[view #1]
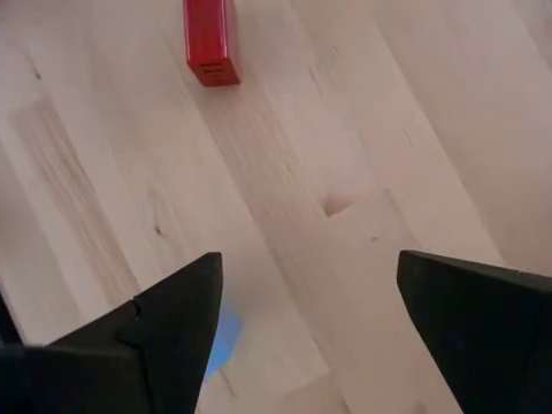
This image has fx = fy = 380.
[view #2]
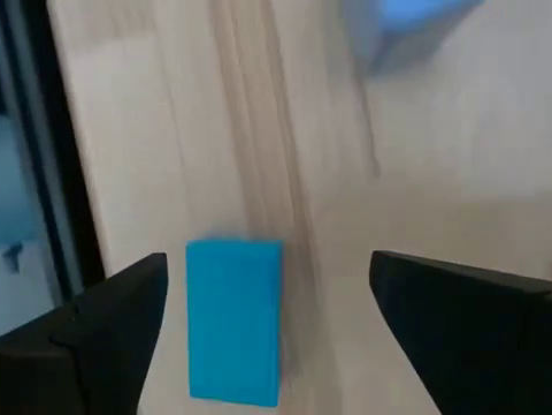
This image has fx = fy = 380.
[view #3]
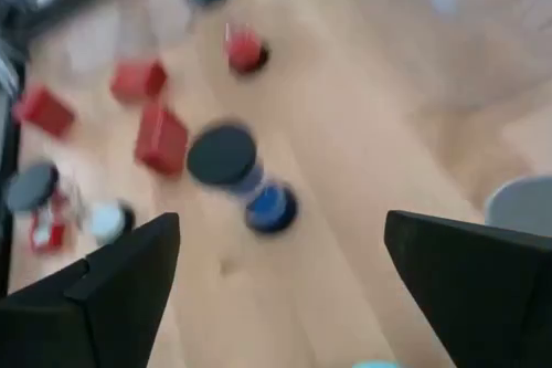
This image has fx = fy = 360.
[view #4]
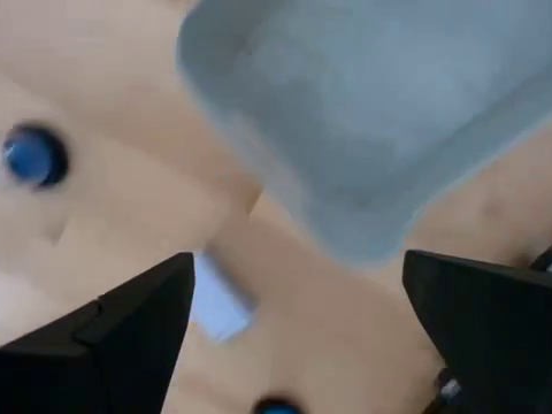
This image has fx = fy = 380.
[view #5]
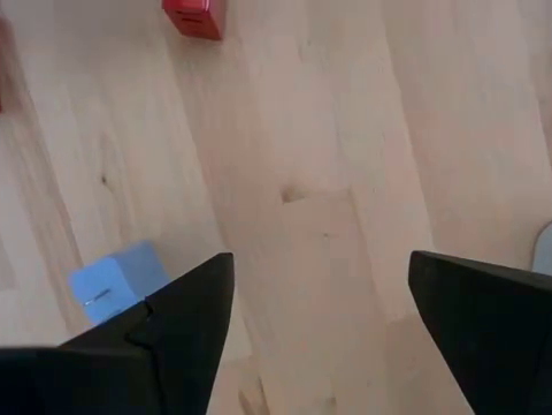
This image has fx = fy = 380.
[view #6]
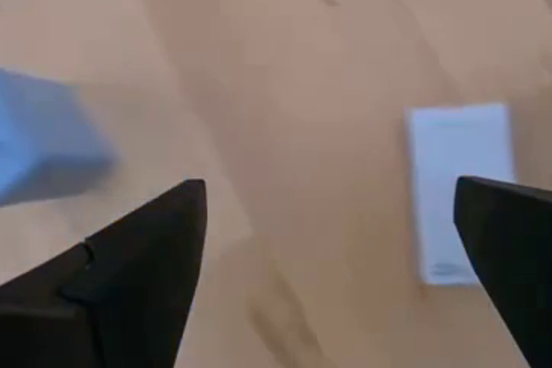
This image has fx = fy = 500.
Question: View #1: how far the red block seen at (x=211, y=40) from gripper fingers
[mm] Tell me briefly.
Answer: Something like 175 millimetres.

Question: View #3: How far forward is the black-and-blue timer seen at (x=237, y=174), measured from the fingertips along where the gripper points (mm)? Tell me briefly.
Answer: 95 millimetres forward.

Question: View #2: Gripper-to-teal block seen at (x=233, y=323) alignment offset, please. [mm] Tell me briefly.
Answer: 12 millimetres to the left and 34 millimetres down.

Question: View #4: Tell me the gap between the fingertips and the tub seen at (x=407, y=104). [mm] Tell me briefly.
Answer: That's about 156 millimetres.

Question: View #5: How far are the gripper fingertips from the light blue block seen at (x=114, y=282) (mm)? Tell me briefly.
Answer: roughly 139 millimetres

